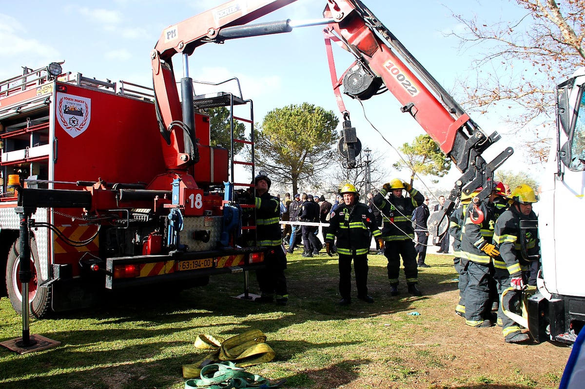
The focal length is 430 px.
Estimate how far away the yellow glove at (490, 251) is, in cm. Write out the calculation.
Opposite edges: (484, 245), (498, 255)
Actual size ≈ 21.1 cm
Size in pixels = √((498 − 484)² + (255 − 245)²) = 17 px
Depth = focal length × actual size ÷ size in pixels = 430 × 21.1 ÷ 17 = 533.7 cm
